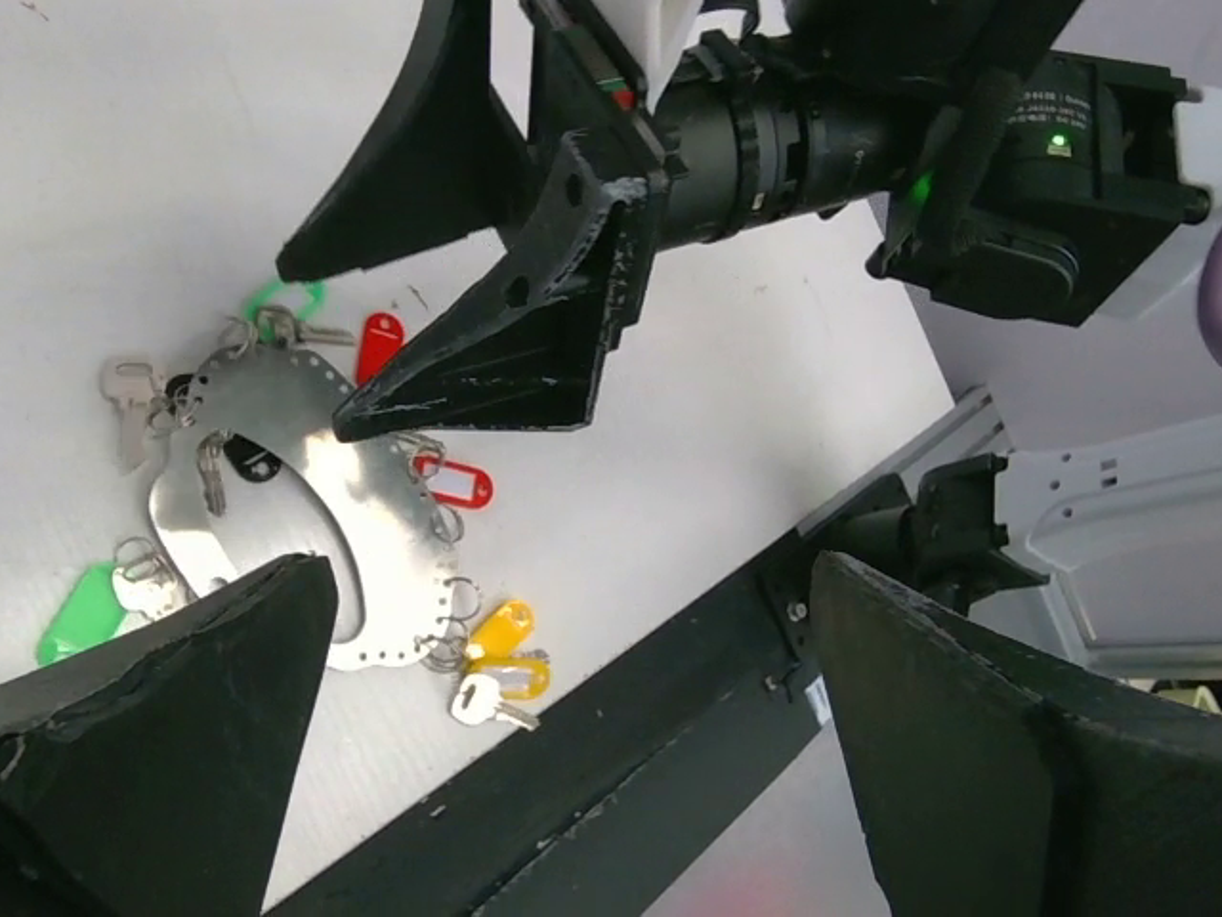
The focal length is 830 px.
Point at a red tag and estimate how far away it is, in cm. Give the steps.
Pixel: (461, 486)
Opposite edges: (419, 473), (492, 495)
Size in pixels = sqrt((492 - 419)**2 + (495 - 473)**2) = 76 px
True size ~ 4.3 cm
Distance from the camera = focal length * true size / size in pixels = 830 * 4.3 / 76 = 47.0 cm
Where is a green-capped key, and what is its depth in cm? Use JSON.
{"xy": [90, 616], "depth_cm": 33.1}
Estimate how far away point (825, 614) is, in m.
0.140
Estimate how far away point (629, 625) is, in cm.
48.8
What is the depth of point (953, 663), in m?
0.093
